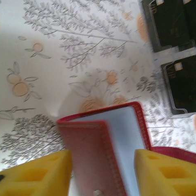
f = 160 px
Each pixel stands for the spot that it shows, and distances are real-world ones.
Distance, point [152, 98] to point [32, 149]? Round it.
roughly 0.18 metres
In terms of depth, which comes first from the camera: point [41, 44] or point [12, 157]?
point [12, 157]
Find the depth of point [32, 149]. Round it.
roughly 0.13 metres
